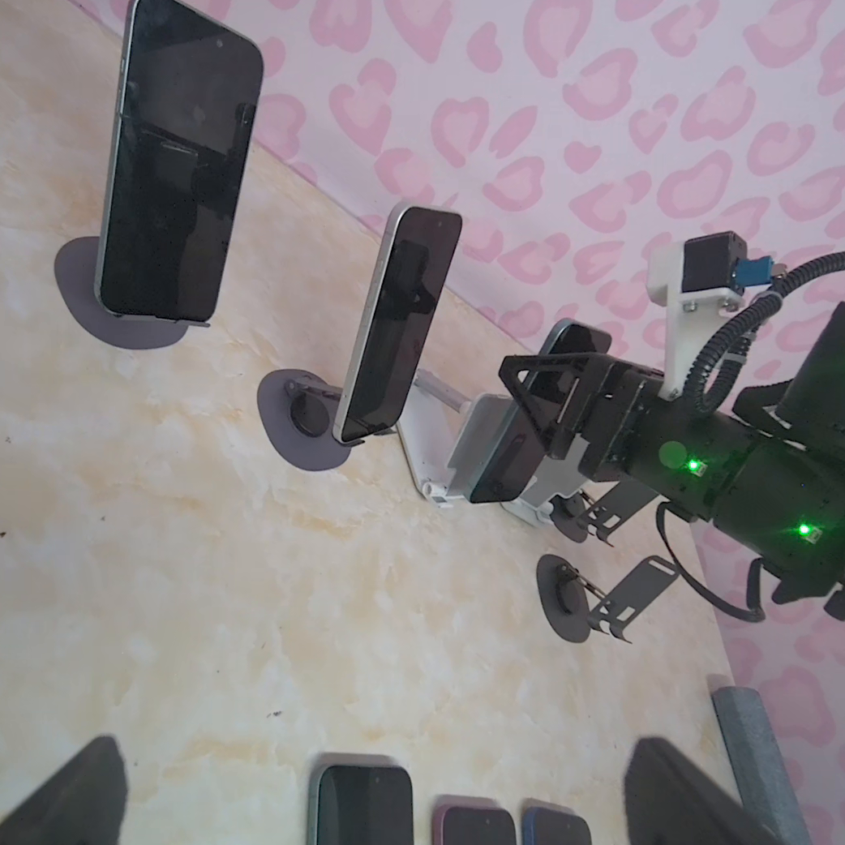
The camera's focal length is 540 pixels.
required lateral move for the phone at (191,75) = Left
required lateral move for the dark stand at (72,280) = Left
lens-to-dark stand at (72,280) distance = 34.5 cm
the dark stand at (72,280) vertical misalignment, end effector frame = Up by 2.5 cm
wrist image vertical delta from the tool axis to the phone at (191,75) = Up by 12.5 cm
